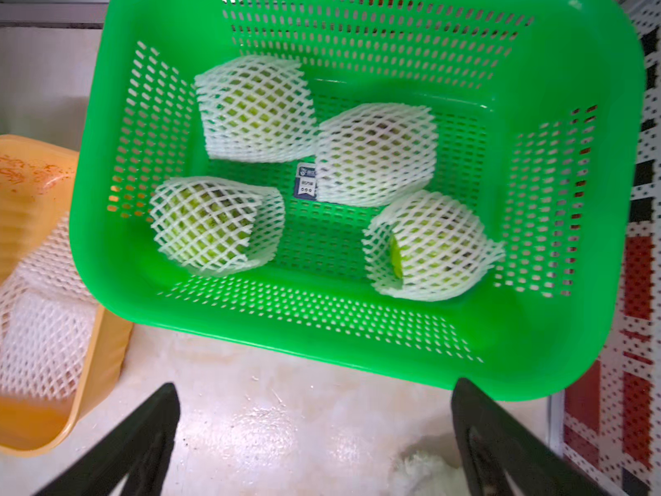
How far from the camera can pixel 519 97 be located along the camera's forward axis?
0.846ft

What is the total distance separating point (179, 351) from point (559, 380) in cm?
32.0

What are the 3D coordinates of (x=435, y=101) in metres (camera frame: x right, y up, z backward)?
(0.102, 0.135, -0.282)

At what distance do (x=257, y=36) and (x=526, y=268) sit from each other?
0.298 metres

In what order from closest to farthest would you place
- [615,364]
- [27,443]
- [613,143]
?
1. [613,143]
2. [27,443]
3. [615,364]

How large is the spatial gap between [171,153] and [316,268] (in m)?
0.172

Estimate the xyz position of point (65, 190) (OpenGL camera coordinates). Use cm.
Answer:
(-29.0, 5.9, -28.0)

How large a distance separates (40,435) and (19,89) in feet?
1.109

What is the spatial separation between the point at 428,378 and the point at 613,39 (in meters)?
0.242

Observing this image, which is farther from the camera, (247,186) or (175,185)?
(247,186)

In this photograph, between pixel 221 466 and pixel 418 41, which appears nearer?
pixel 418 41

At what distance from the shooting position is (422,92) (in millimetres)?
280

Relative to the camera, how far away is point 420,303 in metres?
0.275

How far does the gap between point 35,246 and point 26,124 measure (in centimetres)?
12.9

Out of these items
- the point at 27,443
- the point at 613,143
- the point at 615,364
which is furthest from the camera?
the point at 615,364

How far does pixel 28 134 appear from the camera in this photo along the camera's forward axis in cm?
28.3

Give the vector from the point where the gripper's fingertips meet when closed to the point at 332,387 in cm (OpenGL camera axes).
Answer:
(0.8, -8.3, -19.1)

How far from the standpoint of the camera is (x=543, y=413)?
290mm

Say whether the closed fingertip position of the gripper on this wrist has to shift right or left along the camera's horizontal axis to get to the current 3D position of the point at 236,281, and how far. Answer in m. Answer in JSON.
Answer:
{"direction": "left", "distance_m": 0.081}

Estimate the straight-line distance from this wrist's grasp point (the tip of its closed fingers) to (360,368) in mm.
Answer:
95

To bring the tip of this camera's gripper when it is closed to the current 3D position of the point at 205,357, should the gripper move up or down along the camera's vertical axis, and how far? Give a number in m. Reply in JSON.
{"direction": "down", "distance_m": 0.058}

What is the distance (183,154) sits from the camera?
264 mm

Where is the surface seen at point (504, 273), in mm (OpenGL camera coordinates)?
(150, -21, -255)

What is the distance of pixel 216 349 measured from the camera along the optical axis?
285 mm

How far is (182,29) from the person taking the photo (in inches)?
9.01

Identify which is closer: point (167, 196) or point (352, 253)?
point (167, 196)

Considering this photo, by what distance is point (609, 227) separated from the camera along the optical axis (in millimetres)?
192
